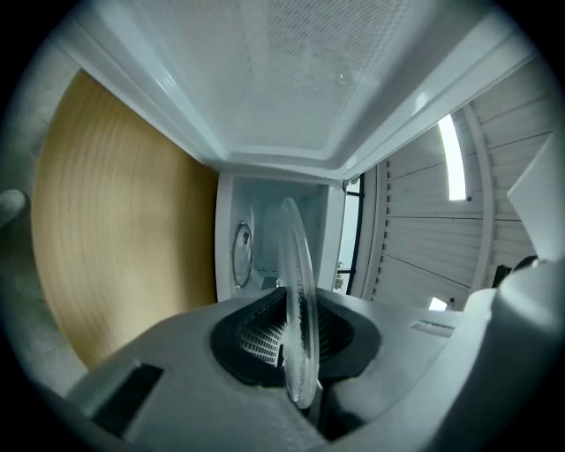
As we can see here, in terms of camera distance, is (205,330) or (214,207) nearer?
(205,330)

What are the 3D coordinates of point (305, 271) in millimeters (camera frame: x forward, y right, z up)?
(101, 16, -36)

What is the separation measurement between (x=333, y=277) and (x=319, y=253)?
0.06 m

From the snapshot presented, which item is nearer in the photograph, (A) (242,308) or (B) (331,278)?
(A) (242,308)

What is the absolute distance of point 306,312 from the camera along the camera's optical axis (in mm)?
87

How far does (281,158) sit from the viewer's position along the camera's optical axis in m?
0.17

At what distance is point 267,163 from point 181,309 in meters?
0.26

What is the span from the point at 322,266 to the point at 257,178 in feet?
0.66

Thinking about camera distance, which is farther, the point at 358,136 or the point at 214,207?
the point at 214,207

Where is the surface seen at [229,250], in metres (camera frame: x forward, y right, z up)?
(0.237, -0.103, -0.047)

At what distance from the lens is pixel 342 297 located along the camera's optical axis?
8.2 cm

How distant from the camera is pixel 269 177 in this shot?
0.22 meters

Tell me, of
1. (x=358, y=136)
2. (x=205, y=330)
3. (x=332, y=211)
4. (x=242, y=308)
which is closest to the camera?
(x=205, y=330)

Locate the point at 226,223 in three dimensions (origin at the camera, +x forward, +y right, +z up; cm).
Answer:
(22.9, -10.4, 0.2)

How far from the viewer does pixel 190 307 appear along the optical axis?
178mm

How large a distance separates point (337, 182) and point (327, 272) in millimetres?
170

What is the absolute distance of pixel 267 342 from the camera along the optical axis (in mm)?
77

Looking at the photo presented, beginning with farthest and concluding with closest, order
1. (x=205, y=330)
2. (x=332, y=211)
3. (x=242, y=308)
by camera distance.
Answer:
(x=332, y=211) > (x=242, y=308) > (x=205, y=330)

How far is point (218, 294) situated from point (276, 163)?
0.884 ft

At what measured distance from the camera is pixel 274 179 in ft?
0.74

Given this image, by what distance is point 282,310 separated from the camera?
0.315 ft

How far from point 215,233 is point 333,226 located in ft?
0.71

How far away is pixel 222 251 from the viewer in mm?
236
